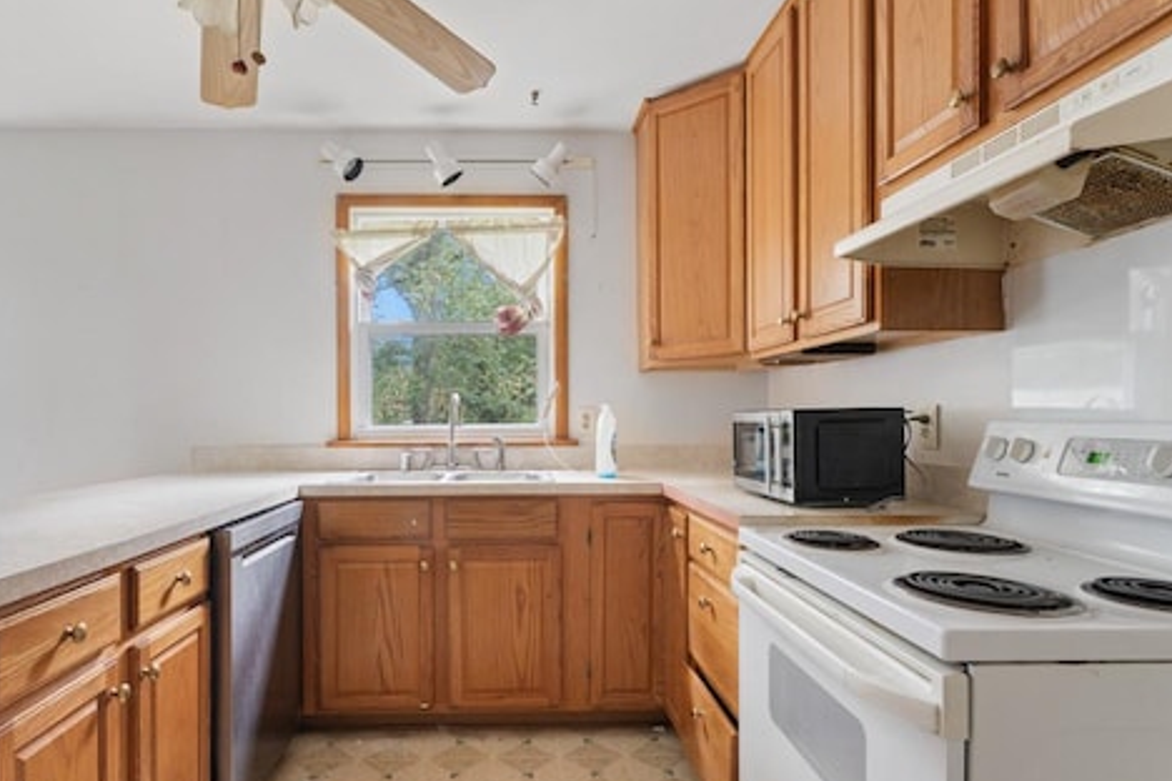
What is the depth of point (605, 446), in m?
2.664
